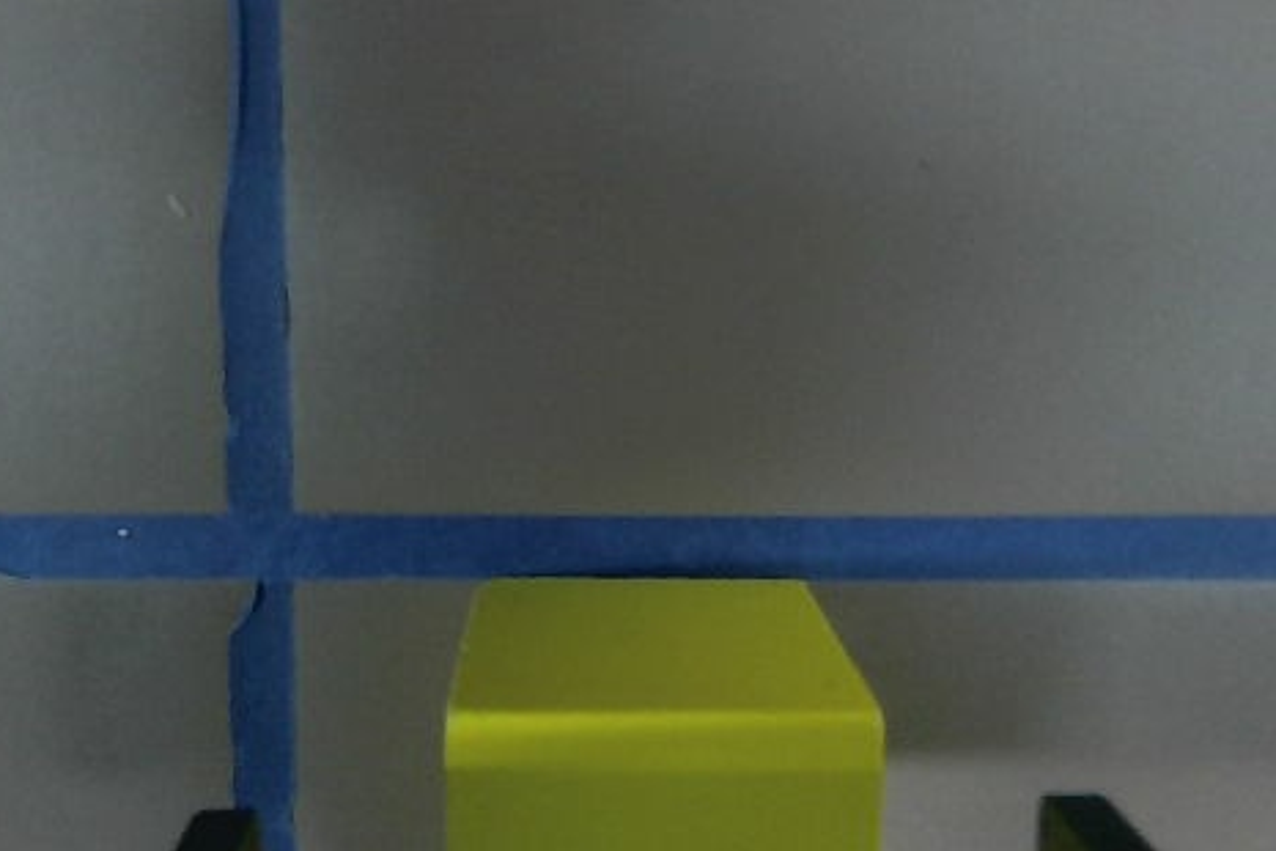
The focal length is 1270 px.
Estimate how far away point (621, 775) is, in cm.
14.1
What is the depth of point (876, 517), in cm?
18.8
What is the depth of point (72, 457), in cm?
18.8
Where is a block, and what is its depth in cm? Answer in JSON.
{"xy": [665, 742], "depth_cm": 14.1}
